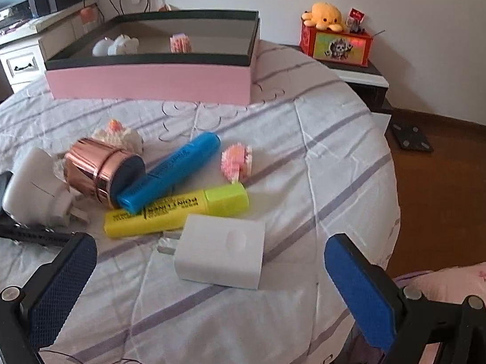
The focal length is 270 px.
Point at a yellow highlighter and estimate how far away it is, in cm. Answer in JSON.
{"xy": [168, 214], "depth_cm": 18.0}
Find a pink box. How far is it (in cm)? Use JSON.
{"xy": [217, 72], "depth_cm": 28.2}
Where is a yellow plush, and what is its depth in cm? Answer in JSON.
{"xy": [325, 16], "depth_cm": 101.5}
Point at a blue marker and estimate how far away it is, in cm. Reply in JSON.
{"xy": [146, 190], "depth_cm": 18.9}
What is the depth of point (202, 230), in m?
0.158
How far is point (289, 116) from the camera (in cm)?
27.6
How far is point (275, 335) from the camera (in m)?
0.125
